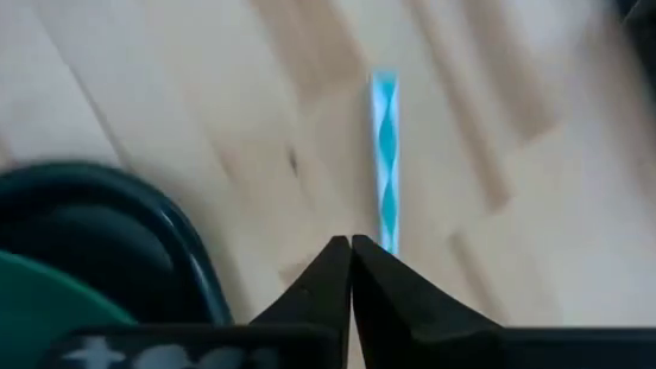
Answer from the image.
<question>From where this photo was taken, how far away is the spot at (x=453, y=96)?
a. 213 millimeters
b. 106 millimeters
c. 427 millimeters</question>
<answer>a</answer>
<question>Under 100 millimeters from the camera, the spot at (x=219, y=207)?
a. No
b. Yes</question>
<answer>a</answer>
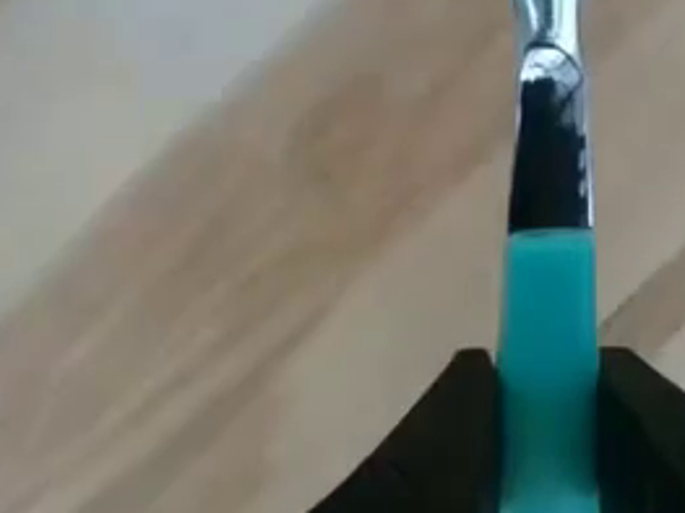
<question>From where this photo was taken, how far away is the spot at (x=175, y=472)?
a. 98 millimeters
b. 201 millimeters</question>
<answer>b</answer>
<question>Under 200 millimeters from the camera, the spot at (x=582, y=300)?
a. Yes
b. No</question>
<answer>a</answer>
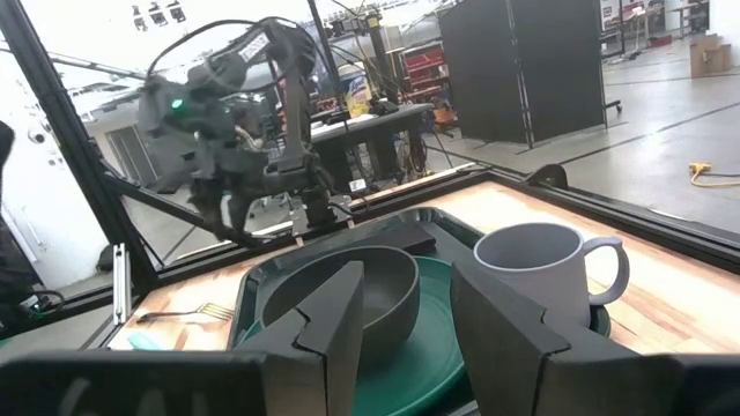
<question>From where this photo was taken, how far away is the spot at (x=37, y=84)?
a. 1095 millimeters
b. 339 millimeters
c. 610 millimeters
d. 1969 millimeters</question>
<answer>c</answer>
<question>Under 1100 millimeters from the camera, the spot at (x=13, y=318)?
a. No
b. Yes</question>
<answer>b</answer>
